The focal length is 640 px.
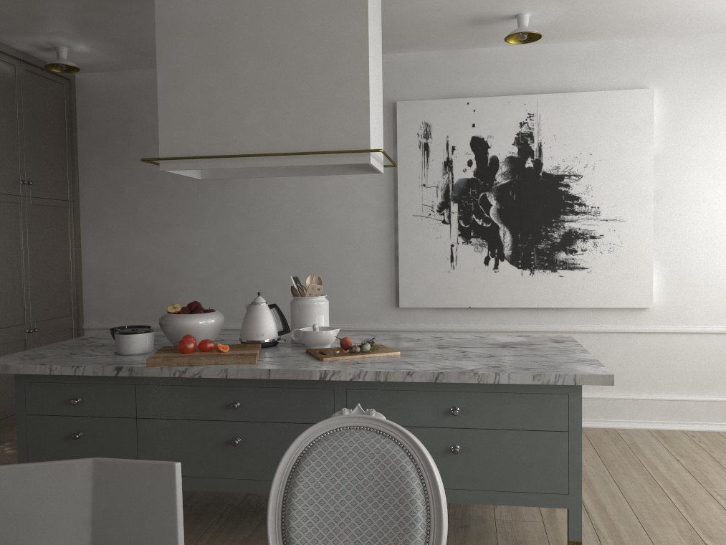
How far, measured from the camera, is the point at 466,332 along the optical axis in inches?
161

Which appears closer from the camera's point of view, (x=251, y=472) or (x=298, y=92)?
(x=251, y=472)

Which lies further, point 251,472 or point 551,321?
point 551,321

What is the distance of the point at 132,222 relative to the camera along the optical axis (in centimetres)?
442

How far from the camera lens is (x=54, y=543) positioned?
1.25m

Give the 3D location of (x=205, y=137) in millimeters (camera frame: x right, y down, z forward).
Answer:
(-656, -562, 2642)

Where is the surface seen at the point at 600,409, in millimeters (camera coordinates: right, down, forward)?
(1474, 848, 3950)

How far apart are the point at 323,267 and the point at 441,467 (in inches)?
84.4

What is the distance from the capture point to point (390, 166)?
2.98 meters

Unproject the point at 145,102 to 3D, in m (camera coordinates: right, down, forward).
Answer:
(-1.50, -1.17, 4.36)

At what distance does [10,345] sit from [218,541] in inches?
84.0

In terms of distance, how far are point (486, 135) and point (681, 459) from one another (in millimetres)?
2140

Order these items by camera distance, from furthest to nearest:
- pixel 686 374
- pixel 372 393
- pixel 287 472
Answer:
pixel 686 374 > pixel 372 393 > pixel 287 472

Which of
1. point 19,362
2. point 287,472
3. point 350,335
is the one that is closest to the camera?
point 287,472

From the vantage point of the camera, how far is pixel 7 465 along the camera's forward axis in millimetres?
1248

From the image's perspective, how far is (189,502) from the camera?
2.89m

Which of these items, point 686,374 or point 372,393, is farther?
point 686,374

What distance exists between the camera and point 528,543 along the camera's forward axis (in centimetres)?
245

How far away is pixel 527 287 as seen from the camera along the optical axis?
3.97 m

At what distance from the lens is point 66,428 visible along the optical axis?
8.22 ft

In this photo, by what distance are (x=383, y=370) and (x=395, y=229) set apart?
2.03 meters

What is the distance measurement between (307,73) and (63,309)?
275cm

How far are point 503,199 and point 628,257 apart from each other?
0.83 metres
